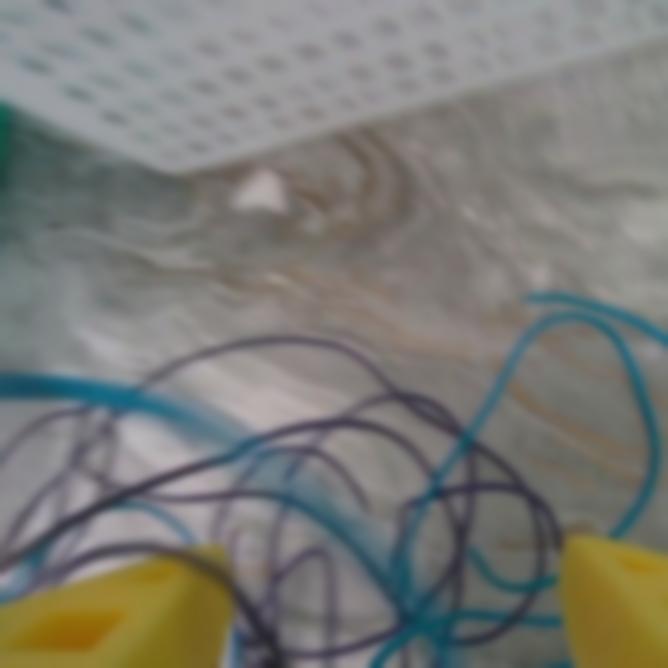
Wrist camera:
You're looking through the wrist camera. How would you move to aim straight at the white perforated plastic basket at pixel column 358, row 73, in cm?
left by 0.9 and up by 7.4
